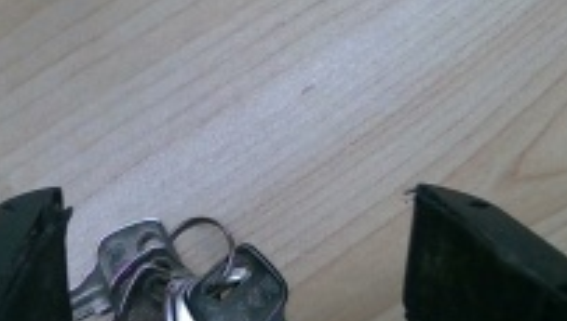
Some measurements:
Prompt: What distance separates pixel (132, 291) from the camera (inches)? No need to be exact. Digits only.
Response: 6

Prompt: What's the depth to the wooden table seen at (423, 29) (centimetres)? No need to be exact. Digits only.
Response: 17

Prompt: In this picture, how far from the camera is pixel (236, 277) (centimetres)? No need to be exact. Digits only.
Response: 15

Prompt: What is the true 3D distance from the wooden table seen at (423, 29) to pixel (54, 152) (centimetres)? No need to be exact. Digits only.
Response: 10

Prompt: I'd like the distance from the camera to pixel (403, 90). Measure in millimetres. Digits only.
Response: 169

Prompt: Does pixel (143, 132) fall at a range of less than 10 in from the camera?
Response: Yes.

